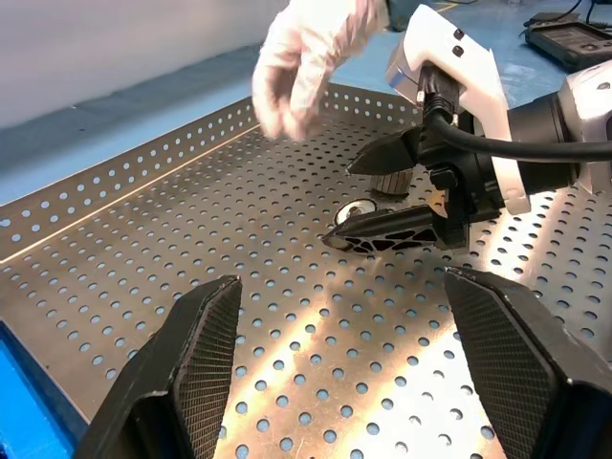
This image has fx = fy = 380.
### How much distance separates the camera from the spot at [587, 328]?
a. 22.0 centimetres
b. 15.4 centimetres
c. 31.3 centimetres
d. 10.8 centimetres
a.

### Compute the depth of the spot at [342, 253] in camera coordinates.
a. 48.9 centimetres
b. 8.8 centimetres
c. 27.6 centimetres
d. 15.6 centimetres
c.

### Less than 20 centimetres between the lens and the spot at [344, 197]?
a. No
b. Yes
a.

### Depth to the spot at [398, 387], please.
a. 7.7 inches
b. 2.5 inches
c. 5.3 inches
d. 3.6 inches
a.

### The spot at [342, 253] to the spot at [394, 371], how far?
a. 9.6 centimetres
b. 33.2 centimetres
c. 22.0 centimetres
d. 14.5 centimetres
a.

